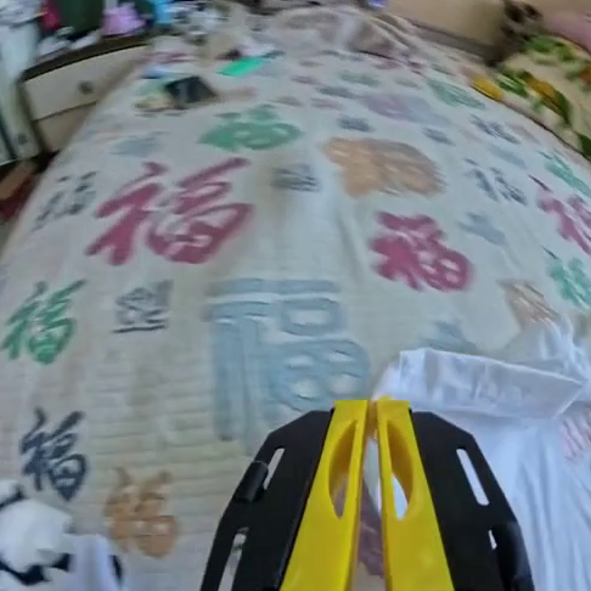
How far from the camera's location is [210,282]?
1.118 ft

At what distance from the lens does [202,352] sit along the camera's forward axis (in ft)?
0.962

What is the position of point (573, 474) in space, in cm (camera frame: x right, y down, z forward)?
(26.0, 15.7, 21.4)

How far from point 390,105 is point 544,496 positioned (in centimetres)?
72.4

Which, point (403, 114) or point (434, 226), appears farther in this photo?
point (403, 114)

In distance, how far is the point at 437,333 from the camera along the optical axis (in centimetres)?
30.6

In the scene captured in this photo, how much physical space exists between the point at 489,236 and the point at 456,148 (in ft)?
0.789

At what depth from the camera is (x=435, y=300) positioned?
33.2 centimetres

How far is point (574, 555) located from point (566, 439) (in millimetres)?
116

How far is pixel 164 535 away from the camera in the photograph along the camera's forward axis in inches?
7.90

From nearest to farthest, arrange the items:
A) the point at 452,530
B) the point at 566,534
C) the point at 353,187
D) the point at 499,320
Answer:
the point at 452,530, the point at 566,534, the point at 499,320, the point at 353,187

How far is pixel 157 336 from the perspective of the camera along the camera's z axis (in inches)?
11.96

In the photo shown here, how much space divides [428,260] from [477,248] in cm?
8.0

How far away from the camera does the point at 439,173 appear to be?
49.1 cm

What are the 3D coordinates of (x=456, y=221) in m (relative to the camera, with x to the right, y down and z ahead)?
(0.204, -0.106, 0.418)

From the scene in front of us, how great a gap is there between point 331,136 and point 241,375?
421 mm

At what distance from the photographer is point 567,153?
67.3cm

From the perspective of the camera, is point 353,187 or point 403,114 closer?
point 353,187

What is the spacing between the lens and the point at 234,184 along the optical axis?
0.443 metres

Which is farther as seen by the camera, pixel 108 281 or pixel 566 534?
pixel 108 281

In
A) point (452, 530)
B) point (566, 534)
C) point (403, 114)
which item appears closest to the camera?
point (452, 530)

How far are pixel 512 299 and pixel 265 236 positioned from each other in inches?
11.27

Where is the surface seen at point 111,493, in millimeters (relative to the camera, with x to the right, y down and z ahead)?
(-153, 138, 219)
